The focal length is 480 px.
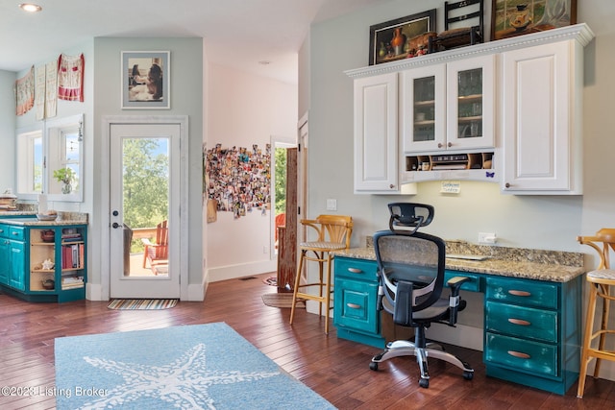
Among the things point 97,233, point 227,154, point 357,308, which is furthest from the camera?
point 227,154

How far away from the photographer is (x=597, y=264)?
3.12 meters

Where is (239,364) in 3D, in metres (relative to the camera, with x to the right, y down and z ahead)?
(-0.47, 1.10, 3.29)

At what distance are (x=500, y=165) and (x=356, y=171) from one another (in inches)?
47.3

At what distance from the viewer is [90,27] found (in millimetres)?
4895

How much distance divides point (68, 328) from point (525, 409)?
11.9ft

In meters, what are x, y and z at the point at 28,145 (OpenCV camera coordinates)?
(-3.96, -0.85, 6.77)

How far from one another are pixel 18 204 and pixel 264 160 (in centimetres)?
352

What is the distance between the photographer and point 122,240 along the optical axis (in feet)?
17.3

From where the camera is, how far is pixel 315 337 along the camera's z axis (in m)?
3.98

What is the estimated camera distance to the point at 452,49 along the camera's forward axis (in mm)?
3486

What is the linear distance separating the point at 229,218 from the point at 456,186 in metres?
3.58

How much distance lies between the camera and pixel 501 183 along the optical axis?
10.6 feet

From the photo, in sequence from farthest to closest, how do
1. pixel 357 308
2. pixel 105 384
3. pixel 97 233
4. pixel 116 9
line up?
pixel 97 233 → pixel 116 9 → pixel 357 308 → pixel 105 384

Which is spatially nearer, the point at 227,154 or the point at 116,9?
the point at 116,9

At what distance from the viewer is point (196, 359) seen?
3.36 metres

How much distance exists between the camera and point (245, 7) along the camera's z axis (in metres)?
4.34

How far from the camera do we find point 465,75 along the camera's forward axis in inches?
133

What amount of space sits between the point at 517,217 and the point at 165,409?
2641 millimetres

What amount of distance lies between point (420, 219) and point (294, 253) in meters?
3.04

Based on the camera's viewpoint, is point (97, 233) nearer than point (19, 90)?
Yes

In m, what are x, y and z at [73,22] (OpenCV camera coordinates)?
(-2.34, -1.82, 4.77)

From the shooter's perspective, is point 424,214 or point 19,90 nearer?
point 424,214
